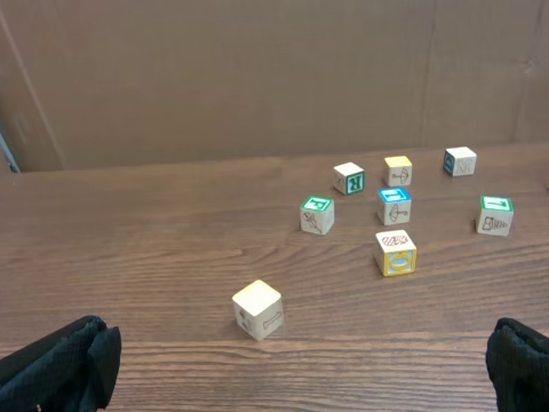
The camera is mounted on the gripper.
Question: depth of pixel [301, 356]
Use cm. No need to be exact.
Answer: 28

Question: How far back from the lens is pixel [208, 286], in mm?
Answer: 364

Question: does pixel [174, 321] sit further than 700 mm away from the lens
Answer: nope

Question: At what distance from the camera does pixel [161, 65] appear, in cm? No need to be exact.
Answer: 59

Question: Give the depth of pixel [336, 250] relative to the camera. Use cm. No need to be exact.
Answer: 39

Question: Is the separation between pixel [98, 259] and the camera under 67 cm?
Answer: yep

